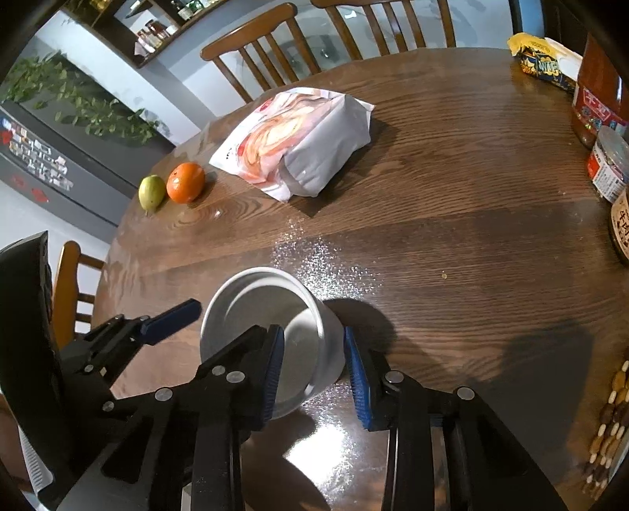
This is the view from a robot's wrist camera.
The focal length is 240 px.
**Question:** So how far away from us is the surface at (137, 256) in this picture, in inches?
**Answer:** Around 14 inches

**Question:** Compare the depth of the surface at (464, 395) and the surface at (405, 315); which is closer to the camera?
**Answer:** The surface at (464, 395)

**Question:** What's the range from the camera to the surface at (137, 320), in inches?
**Answer:** Around 5 inches

**Question:** So how far away from us is the surface at (381, 447) in this picture, in inches?
**Answer:** Around 5 inches

**Question:** Distance from camera to the surface at (408, 307): does it exceed 3 inches?
**Answer:** Yes

